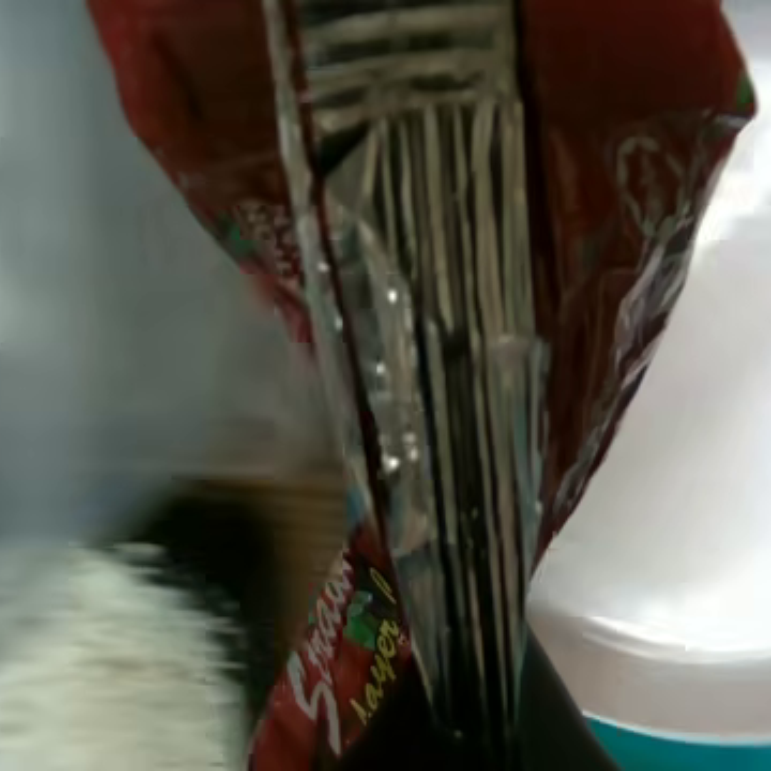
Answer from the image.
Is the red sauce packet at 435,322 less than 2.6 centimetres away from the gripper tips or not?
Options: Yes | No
No

